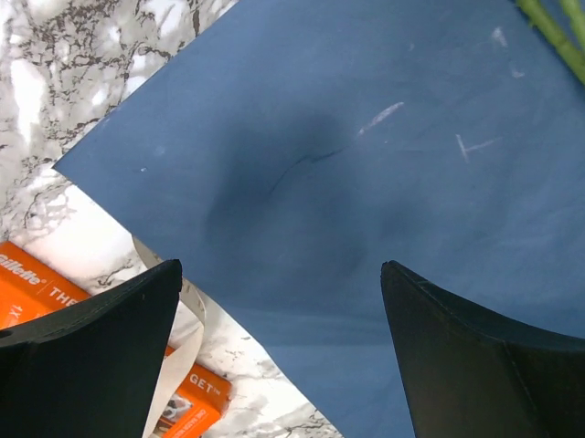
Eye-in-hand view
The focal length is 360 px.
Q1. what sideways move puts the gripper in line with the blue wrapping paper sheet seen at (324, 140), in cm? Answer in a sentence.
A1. With respect to the gripper tips, the lateral displacement of the blue wrapping paper sheet seen at (324, 140) is 2.0 centimeters to the right.

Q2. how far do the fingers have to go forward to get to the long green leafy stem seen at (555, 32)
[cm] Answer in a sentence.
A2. Moving straight along its axis, the tool tip reaches the level of the long green leafy stem seen at (555, 32) after 5.7 centimeters.

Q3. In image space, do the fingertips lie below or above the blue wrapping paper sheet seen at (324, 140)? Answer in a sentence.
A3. The fingertips appear below the blue wrapping paper sheet seen at (324, 140) in the 2D image.

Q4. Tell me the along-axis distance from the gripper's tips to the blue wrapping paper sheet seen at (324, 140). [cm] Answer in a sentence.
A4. In the pointing direction, the distance still to close between the jaws and the blue wrapping paper sheet seen at (324, 140) is 5.2 centimeters.

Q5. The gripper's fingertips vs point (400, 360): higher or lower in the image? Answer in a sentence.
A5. In the image, the gripper's fingertips appear higher than point (400, 360).

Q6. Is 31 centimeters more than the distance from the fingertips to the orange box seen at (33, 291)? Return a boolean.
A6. true

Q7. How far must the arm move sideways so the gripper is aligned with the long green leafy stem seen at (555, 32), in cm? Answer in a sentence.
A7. I need to move sideways to line up with the long green leafy stem seen at (555, 32), and the move is 10.3 centimeters to the right.

